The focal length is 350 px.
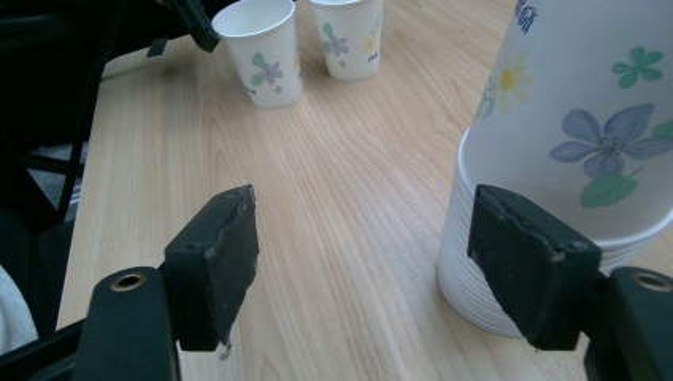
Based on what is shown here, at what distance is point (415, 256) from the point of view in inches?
8.57

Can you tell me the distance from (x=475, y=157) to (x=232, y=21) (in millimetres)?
274

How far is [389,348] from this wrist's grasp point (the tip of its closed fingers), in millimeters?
110

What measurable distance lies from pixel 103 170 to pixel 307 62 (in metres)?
0.228

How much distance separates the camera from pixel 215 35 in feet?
0.902

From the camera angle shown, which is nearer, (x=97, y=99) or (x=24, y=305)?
(x=24, y=305)

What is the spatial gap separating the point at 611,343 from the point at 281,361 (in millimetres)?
166

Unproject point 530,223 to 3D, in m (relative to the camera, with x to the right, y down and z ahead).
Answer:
(0.043, 0.007, 0.075)

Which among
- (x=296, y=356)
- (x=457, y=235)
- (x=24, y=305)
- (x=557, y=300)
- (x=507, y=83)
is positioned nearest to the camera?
(x=557, y=300)

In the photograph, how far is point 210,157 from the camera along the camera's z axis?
0.304 m

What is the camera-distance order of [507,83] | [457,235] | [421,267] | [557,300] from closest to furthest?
[557,300], [507,83], [457,235], [421,267]

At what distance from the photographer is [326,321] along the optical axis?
0.200 m

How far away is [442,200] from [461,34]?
23.0 cm

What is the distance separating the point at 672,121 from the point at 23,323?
13.45 inches

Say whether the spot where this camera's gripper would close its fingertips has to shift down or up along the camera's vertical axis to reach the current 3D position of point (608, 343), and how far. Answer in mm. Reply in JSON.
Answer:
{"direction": "down", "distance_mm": 21}

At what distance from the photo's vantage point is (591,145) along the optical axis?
8.7cm

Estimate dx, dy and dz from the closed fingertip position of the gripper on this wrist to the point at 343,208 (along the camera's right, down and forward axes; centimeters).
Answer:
(-0.3, 0.7, 13.6)

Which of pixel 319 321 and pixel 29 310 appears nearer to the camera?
pixel 319 321

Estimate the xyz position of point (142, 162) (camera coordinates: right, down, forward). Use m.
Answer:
(-0.177, -0.025, 0.313)

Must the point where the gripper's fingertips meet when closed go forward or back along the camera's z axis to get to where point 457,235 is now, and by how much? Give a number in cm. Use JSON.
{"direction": "forward", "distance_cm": 3.6}

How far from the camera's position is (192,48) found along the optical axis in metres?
0.440

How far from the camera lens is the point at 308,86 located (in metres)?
0.351

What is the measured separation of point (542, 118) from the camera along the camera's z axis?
0.091 metres

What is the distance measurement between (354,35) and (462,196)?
0.227 m

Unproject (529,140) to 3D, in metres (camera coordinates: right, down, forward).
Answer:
(0.054, -0.014, 0.096)

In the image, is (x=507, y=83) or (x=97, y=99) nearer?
(x=507, y=83)

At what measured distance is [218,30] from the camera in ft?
0.960
